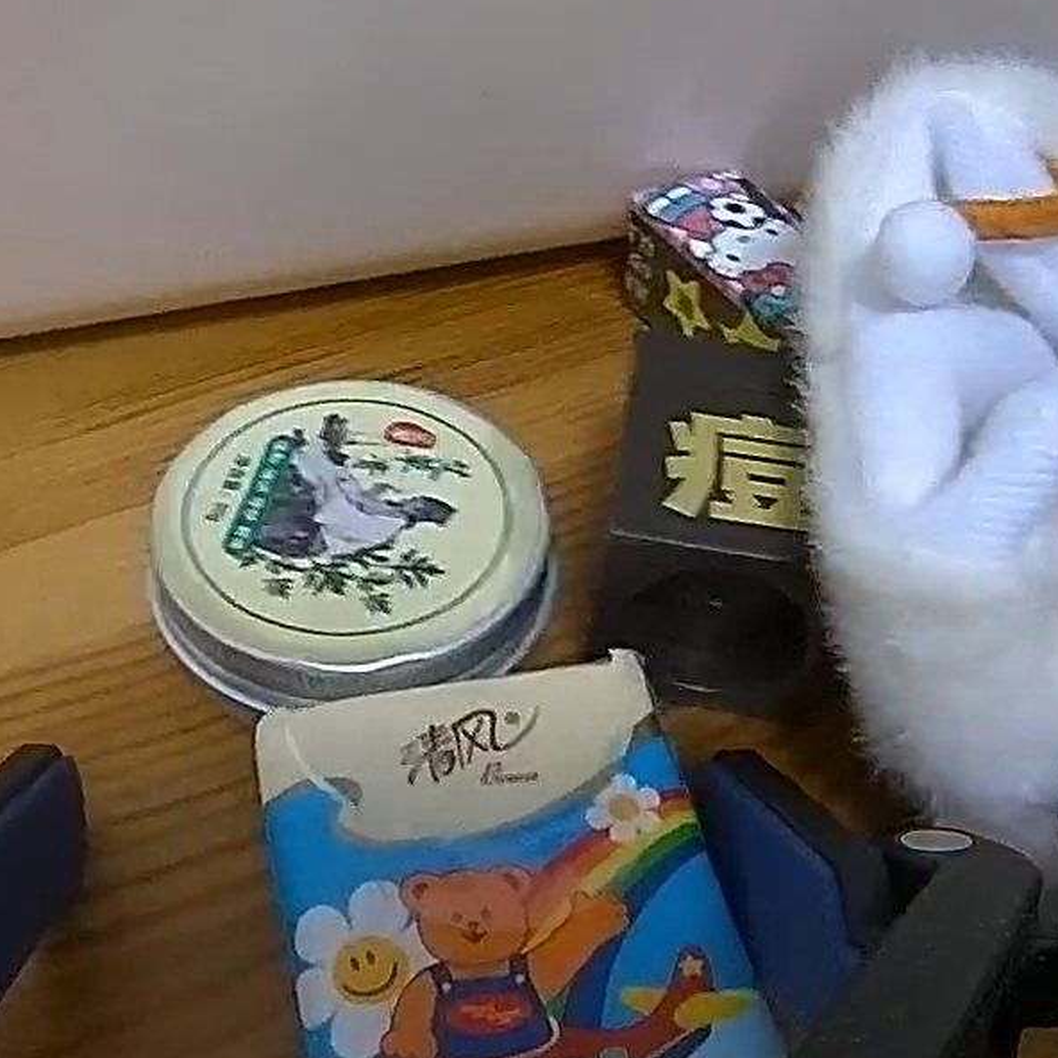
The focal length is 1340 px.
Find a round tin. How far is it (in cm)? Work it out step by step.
Position in the image: (349, 538)
Edges: (150, 568), (548, 507)
Size in pixels = sqrt((548 - 150)^2 + (568 - 507)^2) = 403 px
Actual size ≈ 5.1 cm
Distance = focal length * actual size / size in pixels = 1340 * 5.1 / 403 = 17.0 cm
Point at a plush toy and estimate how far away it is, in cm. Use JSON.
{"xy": [1053, 515], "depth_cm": 13.1}
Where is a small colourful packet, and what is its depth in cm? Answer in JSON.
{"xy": [506, 919], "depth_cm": 12.5}
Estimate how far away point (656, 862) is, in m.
0.129
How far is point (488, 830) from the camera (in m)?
0.132
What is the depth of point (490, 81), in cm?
20.2
